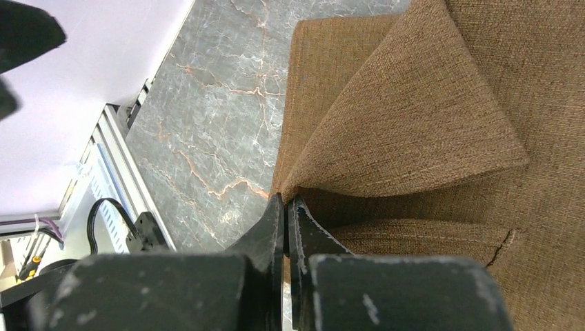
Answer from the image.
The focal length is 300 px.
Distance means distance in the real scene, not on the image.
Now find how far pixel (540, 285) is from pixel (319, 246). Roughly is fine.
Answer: approximately 13 centimeters
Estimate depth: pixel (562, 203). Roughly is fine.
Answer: approximately 13 centimeters
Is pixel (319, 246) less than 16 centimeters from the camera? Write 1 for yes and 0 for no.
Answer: 1
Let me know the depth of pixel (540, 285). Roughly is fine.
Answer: approximately 14 centimeters
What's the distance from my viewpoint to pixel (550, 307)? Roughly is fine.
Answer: approximately 14 centimeters
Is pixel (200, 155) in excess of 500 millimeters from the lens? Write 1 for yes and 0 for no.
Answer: 0
